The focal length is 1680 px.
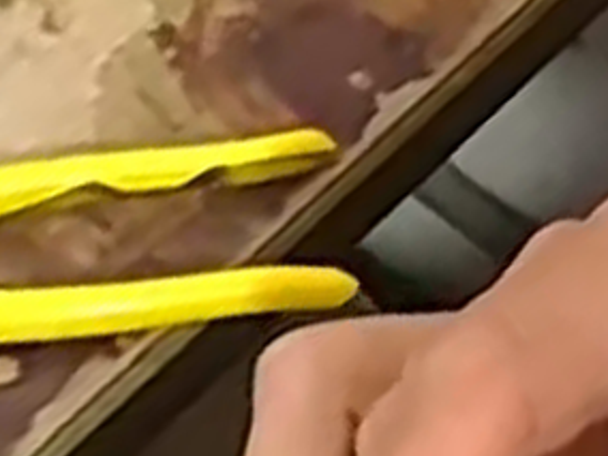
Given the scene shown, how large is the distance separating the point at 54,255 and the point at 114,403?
4.1 cm

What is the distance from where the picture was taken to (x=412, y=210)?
45.11 inches

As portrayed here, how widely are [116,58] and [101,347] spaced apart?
0.287 ft

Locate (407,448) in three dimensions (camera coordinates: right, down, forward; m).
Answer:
(0.013, 0.028, 0.210)

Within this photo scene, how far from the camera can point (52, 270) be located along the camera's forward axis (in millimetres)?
417

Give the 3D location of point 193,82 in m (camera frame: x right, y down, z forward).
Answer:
(-0.029, -0.039, 0.449)

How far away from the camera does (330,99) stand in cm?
44.8

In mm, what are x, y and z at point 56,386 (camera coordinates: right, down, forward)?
(-60, 38, 402)

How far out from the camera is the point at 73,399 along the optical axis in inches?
15.84

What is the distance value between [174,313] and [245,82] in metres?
0.077

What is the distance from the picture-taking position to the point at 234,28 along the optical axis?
17.97 inches

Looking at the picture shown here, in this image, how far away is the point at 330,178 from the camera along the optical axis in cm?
43.7

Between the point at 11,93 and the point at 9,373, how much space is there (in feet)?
0.278

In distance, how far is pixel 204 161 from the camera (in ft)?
1.385

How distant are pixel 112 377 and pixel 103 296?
2.0cm

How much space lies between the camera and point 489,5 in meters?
0.465

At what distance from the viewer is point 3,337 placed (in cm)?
40.3

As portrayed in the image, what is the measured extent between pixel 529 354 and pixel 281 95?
0.772 ft
